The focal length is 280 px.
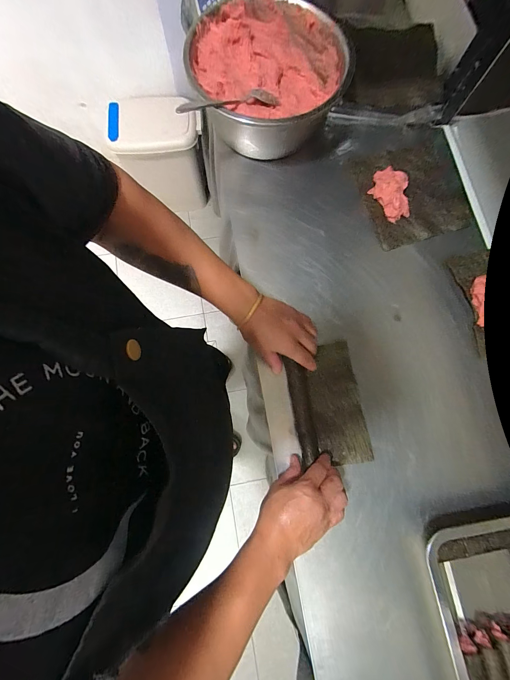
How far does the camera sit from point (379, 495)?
0.446 metres

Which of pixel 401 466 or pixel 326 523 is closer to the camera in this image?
pixel 326 523

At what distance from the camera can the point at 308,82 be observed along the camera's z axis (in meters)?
0.531

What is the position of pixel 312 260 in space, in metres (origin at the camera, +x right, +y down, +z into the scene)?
(0.112, -0.153, 0.534)

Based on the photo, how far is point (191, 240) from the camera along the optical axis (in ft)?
1.214

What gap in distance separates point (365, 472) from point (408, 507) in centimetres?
8.4

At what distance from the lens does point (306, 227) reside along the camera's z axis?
549 millimetres

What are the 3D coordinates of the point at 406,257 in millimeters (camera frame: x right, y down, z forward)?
(293, -160, 536)

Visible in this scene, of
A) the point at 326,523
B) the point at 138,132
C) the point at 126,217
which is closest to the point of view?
the point at 126,217

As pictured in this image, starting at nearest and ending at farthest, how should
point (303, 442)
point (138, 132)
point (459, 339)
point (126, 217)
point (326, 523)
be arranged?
point (126, 217)
point (326, 523)
point (303, 442)
point (459, 339)
point (138, 132)

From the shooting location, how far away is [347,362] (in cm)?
49.4

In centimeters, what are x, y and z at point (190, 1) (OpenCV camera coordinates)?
(-17.5, -92.2, 75.5)

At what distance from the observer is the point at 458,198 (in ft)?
1.834

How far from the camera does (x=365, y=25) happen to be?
23.34 inches

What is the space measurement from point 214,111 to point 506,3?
46.9cm

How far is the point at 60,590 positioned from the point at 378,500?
447mm

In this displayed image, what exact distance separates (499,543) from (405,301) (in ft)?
1.308

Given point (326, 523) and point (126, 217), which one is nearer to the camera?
point (126, 217)

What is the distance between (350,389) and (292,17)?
69.9cm

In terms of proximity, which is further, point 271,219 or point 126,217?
point 271,219

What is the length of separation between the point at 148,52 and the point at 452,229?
44.24 inches

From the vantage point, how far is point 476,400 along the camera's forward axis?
0.478 m

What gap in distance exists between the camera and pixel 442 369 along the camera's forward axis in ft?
1.618
